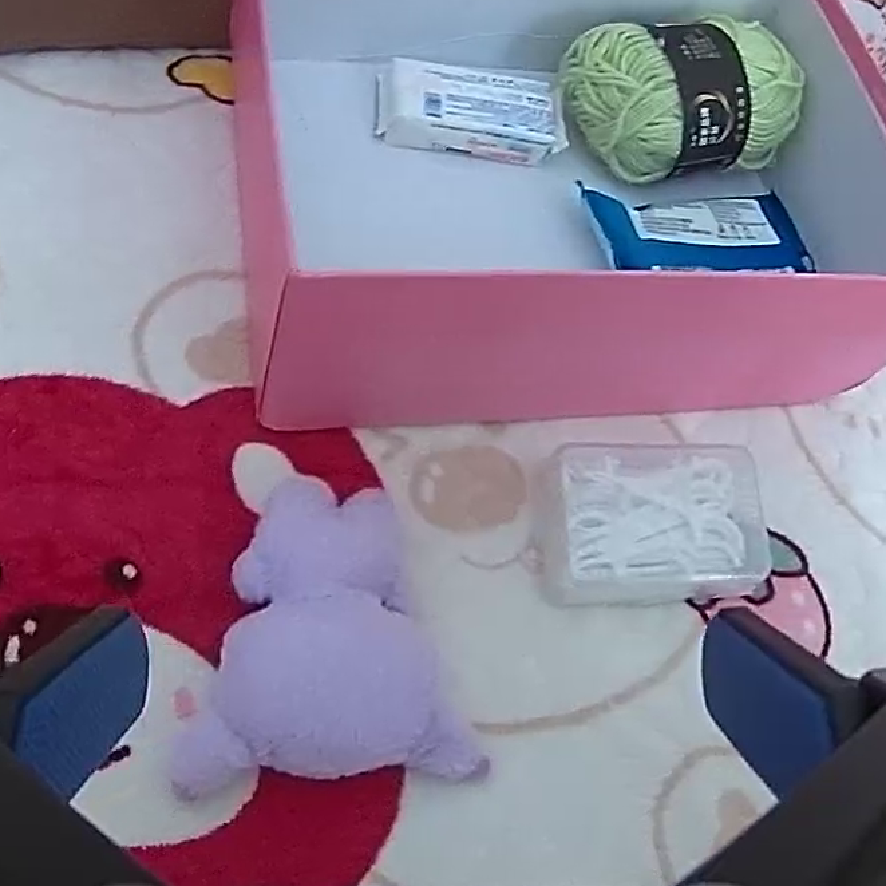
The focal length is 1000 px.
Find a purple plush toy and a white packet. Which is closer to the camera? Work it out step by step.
Purple plush toy: pixel (325, 655), depth ≈ 31.3 cm
White packet: pixel (470, 107), depth ≈ 45.4 cm
Depths: 31.3 < 45.4
Answer: purple plush toy
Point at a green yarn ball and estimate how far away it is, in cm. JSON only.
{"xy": [680, 97], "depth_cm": 43.5}
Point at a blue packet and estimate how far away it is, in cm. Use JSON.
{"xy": [699, 226], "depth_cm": 45.5}
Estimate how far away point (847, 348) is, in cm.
39.6
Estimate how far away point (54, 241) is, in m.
0.397
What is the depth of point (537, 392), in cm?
38.6
